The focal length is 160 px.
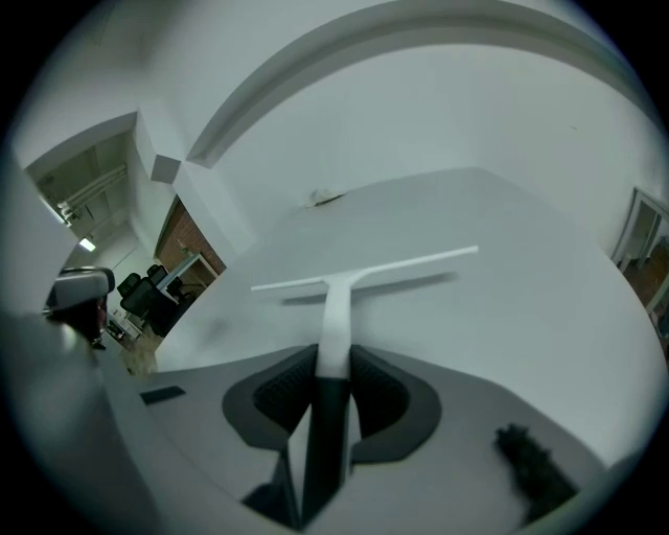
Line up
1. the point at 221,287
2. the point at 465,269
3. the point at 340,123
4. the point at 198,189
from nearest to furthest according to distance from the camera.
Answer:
the point at 465,269 → the point at 221,287 → the point at 340,123 → the point at 198,189

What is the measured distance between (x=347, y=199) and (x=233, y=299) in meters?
0.57

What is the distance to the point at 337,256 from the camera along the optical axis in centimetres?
30.8

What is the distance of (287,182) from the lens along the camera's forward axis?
86.1 centimetres

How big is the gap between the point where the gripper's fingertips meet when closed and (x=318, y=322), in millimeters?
95

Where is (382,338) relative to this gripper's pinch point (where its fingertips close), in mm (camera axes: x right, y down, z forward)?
(55, 22, 44)

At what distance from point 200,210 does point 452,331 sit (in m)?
1.57

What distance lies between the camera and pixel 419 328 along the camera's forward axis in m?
0.14

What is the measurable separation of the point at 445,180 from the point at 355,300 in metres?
0.56

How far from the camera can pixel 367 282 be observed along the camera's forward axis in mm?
222

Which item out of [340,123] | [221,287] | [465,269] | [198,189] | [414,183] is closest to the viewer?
[465,269]

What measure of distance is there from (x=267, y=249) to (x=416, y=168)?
0.73 meters

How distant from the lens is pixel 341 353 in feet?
0.31

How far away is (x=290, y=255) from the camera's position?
1.313ft

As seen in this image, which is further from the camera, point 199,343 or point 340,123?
point 340,123

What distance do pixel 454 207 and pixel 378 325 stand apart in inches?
12.74

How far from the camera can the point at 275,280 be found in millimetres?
325

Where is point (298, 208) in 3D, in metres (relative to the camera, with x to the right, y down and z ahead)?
(-0.231, -0.358, 0.938)

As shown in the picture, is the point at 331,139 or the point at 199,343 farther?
the point at 331,139

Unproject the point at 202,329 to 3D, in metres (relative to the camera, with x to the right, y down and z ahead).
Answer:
(-0.303, 0.146, 0.281)

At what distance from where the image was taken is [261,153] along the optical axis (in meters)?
0.77

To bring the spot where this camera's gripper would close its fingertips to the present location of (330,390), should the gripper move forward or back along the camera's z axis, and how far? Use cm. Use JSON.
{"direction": "back", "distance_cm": 2.3}

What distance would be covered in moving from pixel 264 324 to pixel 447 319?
0.25 m

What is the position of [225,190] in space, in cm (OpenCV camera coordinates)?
(-88.1, -60.1, 104.1)

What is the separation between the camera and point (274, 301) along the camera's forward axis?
268 millimetres

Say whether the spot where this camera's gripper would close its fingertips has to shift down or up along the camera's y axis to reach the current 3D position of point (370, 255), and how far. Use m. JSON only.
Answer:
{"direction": "up", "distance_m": 0.071}

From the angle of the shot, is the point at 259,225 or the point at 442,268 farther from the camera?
the point at 259,225
